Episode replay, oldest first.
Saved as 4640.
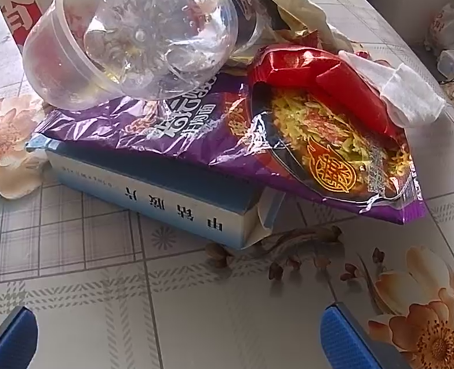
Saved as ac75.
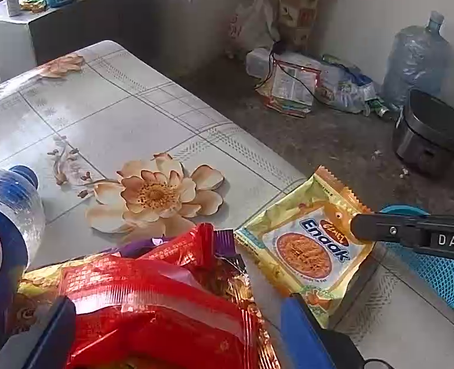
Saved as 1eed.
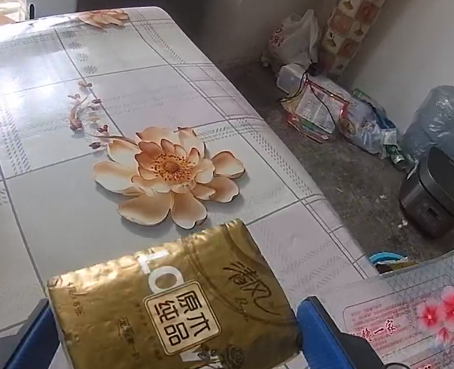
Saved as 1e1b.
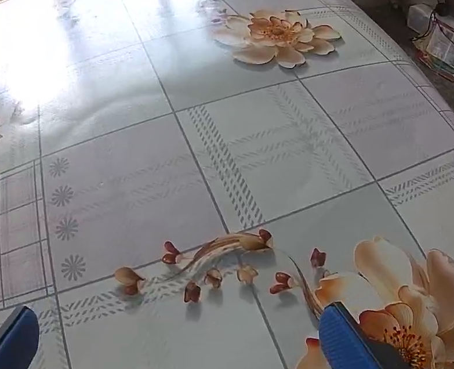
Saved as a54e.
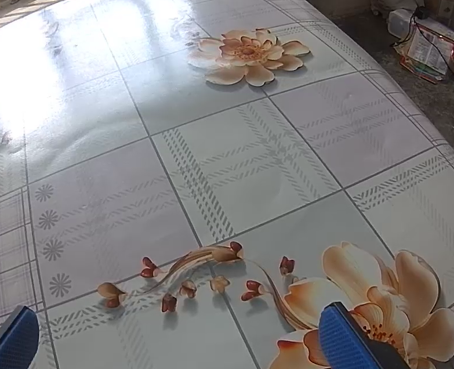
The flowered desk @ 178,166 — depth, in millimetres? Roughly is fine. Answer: 237 millimeters.
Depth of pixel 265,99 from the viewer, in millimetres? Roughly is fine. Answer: 277 millimeters.
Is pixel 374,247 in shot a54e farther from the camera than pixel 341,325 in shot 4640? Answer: Yes.
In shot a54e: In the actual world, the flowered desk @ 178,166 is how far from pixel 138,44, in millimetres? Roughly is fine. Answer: 174 millimeters.
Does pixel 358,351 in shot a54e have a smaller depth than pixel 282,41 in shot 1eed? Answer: Yes.
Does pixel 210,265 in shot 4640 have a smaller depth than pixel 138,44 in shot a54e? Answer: Yes.
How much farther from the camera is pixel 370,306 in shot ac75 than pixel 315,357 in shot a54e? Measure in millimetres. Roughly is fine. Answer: 71 millimeters.
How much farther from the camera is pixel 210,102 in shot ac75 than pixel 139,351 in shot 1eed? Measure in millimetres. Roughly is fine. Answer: 1178 millimeters.
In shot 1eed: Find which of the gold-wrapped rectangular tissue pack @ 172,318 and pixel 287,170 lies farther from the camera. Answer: Pixel 287,170.
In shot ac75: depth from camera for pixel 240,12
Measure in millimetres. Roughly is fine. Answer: 1392 millimeters.
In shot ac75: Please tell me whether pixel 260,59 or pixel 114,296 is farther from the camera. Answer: Pixel 260,59.
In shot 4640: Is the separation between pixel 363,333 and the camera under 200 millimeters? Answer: Yes.
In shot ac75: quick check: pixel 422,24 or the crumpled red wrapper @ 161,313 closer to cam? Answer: The crumpled red wrapper @ 161,313.
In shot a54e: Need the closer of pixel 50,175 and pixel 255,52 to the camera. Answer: Pixel 50,175.
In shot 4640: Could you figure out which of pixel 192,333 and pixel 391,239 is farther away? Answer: Pixel 391,239.
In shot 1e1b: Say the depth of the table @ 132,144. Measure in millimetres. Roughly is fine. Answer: 224 millimeters.
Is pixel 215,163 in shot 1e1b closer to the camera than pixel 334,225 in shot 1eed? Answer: Yes.
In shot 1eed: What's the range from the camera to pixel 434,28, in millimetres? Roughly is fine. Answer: 1267 millimeters.
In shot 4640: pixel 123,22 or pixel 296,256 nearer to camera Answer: Pixel 123,22.
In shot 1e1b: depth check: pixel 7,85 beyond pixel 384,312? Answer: Yes.
